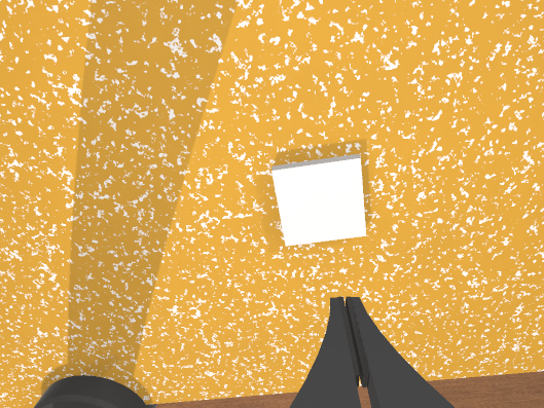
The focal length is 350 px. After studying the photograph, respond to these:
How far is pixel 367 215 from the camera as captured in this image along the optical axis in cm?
21.3

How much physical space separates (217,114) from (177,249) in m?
0.093

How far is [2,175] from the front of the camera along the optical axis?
0.218m

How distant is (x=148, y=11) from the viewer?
175mm

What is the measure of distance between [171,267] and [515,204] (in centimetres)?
22.3

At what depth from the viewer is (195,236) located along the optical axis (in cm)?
22.7

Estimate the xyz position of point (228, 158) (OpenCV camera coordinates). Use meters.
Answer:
(-0.025, -0.026, 0.204)

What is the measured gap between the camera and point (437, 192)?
204 millimetres

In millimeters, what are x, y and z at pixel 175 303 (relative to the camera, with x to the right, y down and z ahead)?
(-68, 71, 252)

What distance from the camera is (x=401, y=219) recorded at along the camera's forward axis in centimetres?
21.3

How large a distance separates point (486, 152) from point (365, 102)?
0.251 feet

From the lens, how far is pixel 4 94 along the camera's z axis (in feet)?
0.647

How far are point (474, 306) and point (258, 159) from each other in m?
0.183

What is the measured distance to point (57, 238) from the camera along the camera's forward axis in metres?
0.235
